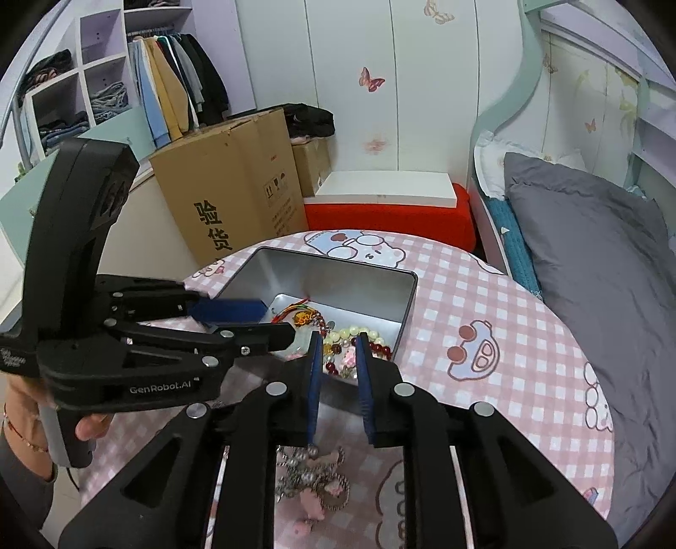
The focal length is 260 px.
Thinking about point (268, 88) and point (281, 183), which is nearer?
point (281, 183)

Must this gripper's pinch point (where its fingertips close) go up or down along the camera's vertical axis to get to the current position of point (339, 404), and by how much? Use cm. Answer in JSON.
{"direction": "down", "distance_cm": 5.5}

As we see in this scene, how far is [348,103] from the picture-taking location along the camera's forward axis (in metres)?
1.07

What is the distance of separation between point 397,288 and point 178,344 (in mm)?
156

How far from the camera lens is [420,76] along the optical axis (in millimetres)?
893

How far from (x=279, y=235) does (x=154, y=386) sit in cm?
86.3

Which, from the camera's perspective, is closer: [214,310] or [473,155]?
[214,310]

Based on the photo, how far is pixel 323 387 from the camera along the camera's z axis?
0.501 feet

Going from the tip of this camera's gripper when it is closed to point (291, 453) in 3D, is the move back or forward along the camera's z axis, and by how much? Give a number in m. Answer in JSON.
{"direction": "forward", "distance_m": 0.028}

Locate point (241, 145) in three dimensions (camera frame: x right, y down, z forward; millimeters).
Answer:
(-270, -367, 640)

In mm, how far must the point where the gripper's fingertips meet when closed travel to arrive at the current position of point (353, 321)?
110

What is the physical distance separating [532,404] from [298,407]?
19.9cm

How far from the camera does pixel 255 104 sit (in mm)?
1118

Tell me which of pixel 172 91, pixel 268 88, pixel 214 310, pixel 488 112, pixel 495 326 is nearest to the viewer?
pixel 214 310

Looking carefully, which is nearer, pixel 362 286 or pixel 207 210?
pixel 362 286

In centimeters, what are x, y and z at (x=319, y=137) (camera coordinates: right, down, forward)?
(-8.0, -63.8, 109.6)

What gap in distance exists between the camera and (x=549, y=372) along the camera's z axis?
0.537 feet

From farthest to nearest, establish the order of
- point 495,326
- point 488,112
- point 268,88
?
point 268,88 > point 488,112 > point 495,326

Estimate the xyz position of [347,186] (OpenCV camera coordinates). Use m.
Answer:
(0.052, -0.418, 1.177)

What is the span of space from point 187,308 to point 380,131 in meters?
1.27

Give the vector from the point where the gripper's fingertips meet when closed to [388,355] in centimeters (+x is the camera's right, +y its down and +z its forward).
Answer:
(3.9, 2.7, 6.8)

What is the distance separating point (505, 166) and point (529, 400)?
107.8 cm

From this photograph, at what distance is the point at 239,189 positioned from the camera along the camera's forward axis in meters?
0.73

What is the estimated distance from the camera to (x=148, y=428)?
0.547 ft

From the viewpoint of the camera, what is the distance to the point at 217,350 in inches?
4.21

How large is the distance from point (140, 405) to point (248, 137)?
0.77 meters

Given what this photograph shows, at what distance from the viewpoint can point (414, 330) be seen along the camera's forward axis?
0.735 feet
